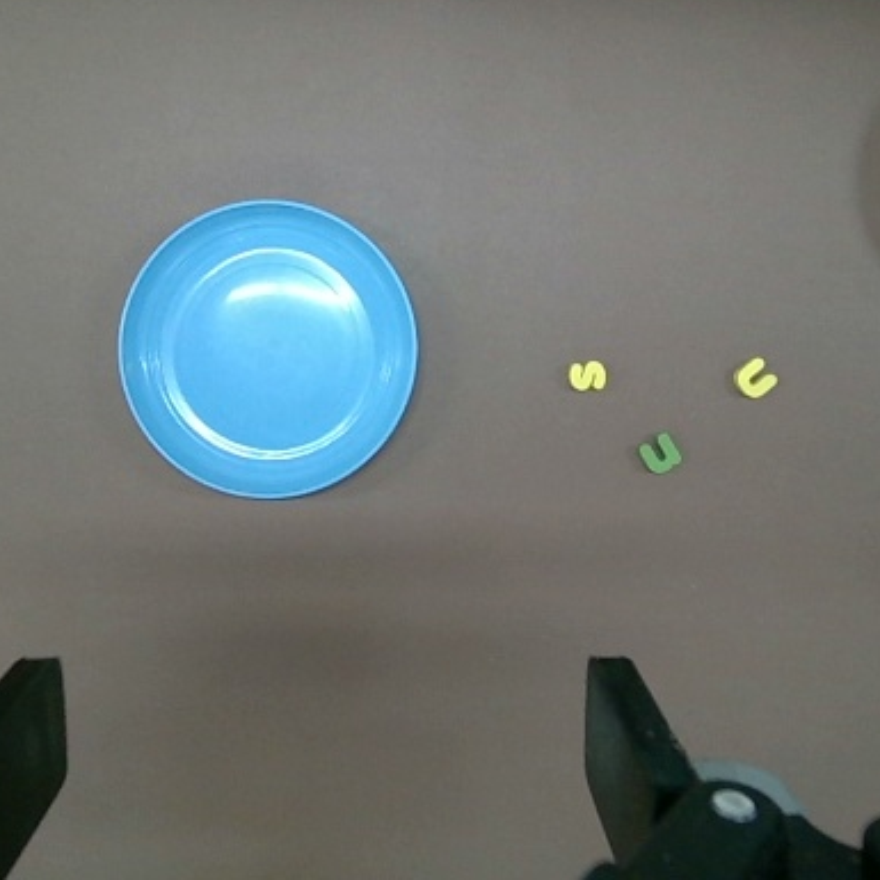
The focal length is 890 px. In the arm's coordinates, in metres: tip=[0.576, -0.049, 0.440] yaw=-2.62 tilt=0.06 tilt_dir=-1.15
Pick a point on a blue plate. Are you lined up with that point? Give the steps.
Blue plate: at (268, 337)
Going straight down, the gripper lands at: (366, 417)
Error right in the picture: about -0.065 m
Error up in the picture: about 0.055 m
Picture right, in the arm's axes = (cos(yaw), sin(yaw)) = (cos(-2.62), sin(-2.62)) = (-0.867, -0.498)
Picture up, in the arm's axes = (-sin(yaw), cos(yaw)) = (0.498, -0.867)
Move = error right * picture right + error up * picture up = -0.065 * (-0.867, -0.498) + 0.055 * (0.498, -0.867) = (0.084, -0.015) m
Goal = tip + move = (0.576, -0.049) + (0.084, -0.015) = (0.660, -0.064) m
Distance to move = sqrt(0.084^2 + (-0.015)^2) = 0.085 m
Lined up (within 0.02 m)? 0.085 >= 0.02, so no
